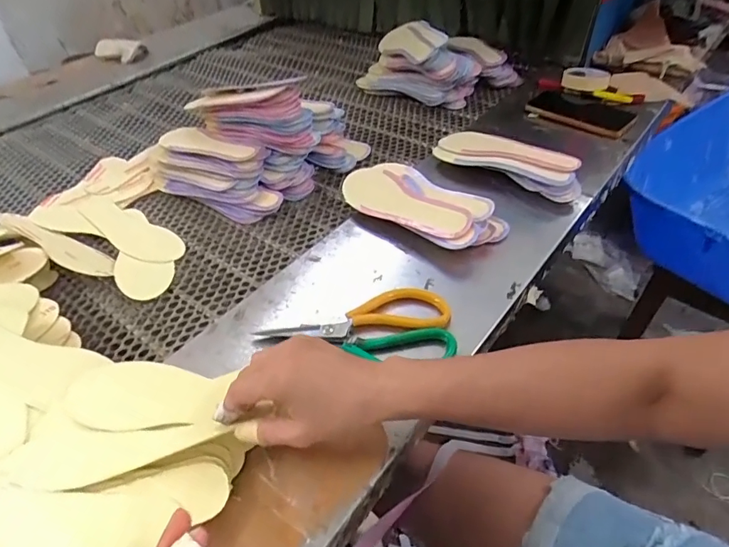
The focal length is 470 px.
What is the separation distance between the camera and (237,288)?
56.2 centimetres

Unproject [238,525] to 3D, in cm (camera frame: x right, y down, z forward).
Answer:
(-9.3, 18.6, 34.9)

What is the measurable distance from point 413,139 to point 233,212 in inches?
13.21

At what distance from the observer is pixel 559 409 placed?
338 mm

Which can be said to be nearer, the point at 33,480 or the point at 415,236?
the point at 33,480

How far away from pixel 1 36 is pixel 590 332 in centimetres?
199.9

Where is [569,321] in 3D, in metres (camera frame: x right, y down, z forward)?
(0.630, 0.147, 1.451)

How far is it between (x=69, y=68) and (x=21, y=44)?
70.2 centimetres

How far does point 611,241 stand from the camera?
151.9 centimetres

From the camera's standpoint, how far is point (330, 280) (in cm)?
52.9

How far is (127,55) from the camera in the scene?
3.631 feet

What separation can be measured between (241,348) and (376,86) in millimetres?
623

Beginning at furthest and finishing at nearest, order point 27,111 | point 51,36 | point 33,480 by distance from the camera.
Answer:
point 51,36, point 27,111, point 33,480

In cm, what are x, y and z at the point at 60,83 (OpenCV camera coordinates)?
(-68.5, -42.9, 106.8)

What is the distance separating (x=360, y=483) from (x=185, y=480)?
13.0cm

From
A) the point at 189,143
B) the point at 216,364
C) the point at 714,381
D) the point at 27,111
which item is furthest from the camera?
the point at 27,111

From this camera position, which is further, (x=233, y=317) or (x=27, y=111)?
(x=27, y=111)

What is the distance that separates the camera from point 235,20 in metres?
1.145

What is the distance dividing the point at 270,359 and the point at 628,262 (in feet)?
4.675

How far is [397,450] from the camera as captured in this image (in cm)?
38.3

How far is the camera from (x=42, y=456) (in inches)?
14.08

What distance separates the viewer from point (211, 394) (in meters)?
0.415

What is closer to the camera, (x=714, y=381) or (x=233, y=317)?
(x=714, y=381)
